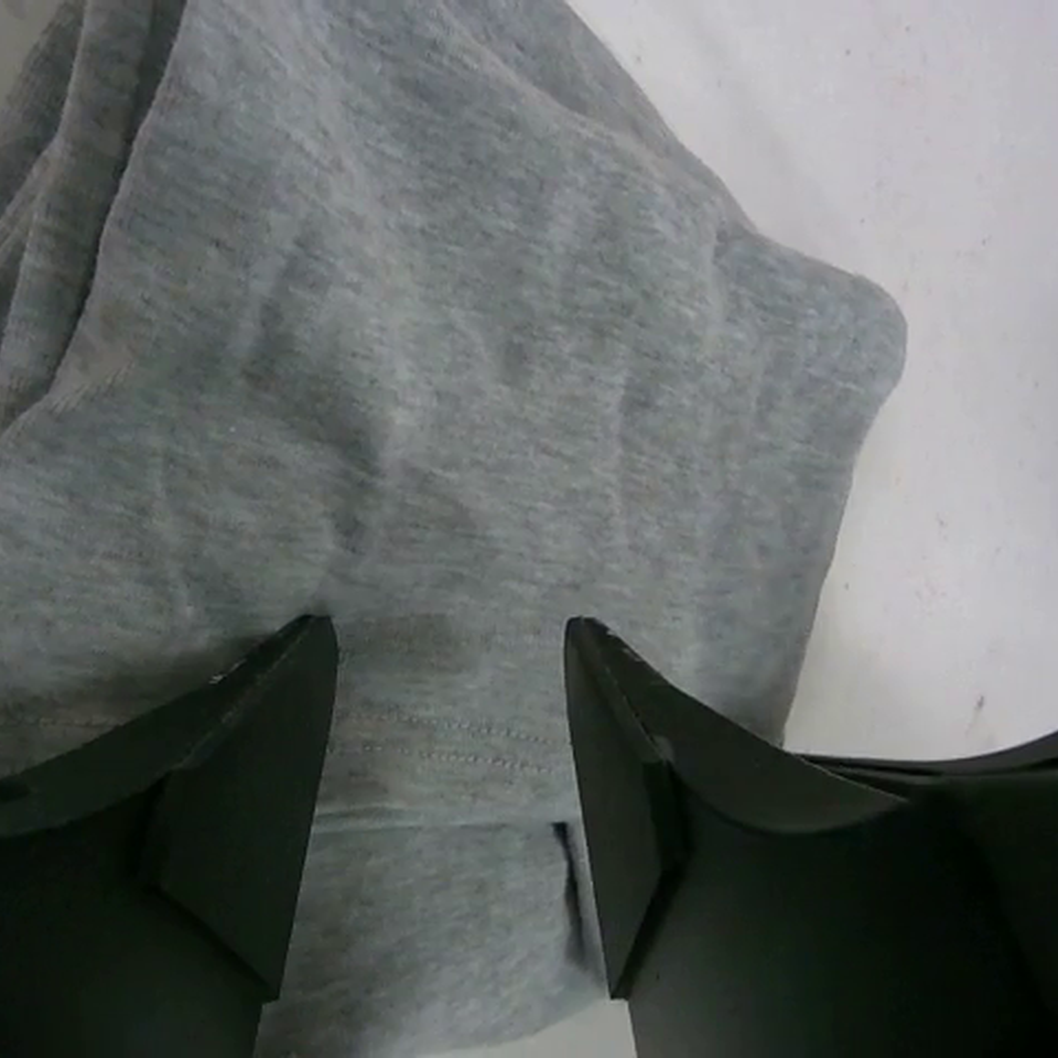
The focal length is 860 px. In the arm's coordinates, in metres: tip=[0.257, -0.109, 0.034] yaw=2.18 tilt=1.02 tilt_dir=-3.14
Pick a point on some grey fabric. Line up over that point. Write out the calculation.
Grey fabric: pixel (347, 309)
Where the gripper would land: (409, 628)
Error right in the picture ≈ -0.018 m
Error up in the picture ≈ 0.054 m
Picture right, in the arm's axes = (cos(yaw), sin(yaw)) = (cos(2.18), sin(2.18)) = (-0.572, 0.820)
Picture up, in the arm's axes = (-sin(yaw), cos(yaw)) = (-0.820, -0.572)
Move = error right · picture right + error up · picture up = -0.018 · (-0.572, 0.820) + 0.054 · (-0.820, -0.572) = (-0.034, -0.046) m
Goal = tip + move = (0.257, -0.109) + (-0.034, -0.046) = (0.223, -0.155) m
Length of the move = √((-0.034)² + (-0.046)²) = 0.057 m
Lined up already (within 0.02 m)? 0.057 ≥ 0.02, so no
